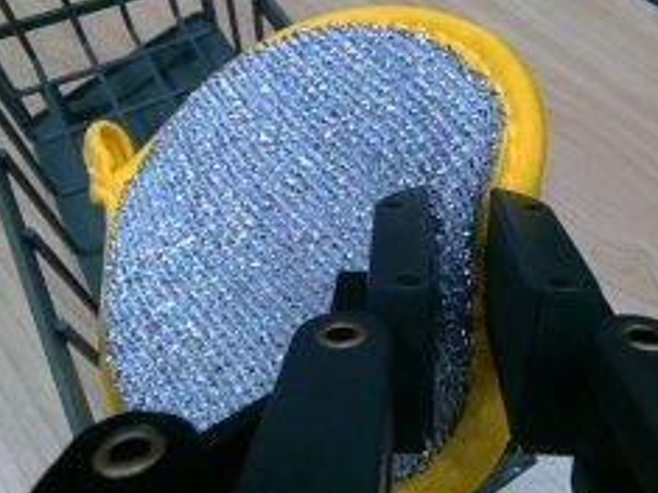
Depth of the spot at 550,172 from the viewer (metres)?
0.276
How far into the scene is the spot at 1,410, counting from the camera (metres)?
0.234
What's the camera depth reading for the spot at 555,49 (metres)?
0.318
